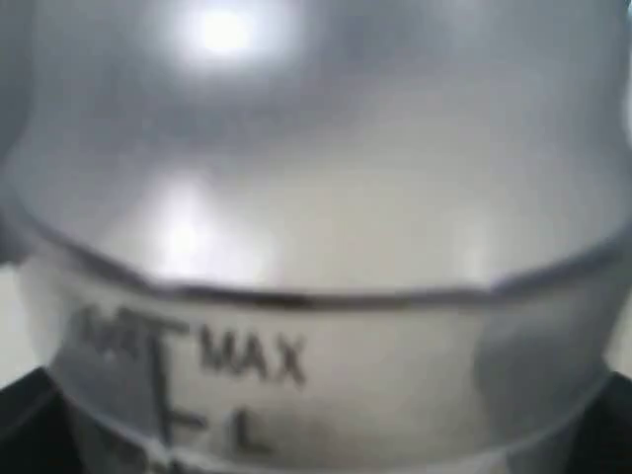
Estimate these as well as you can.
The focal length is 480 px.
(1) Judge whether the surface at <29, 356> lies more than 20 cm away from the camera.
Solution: Yes.
